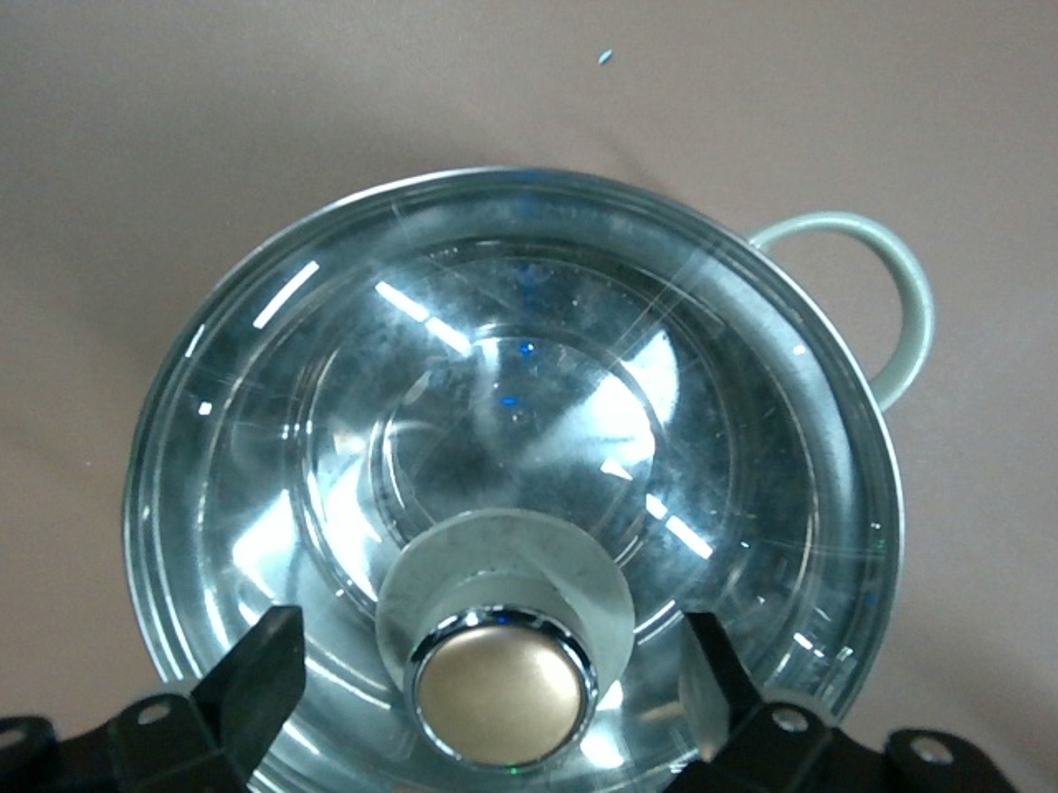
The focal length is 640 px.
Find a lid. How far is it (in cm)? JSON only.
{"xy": [552, 346], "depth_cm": 27.9}
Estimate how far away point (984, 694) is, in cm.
35.9
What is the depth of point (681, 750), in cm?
22.5
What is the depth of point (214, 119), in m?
0.29
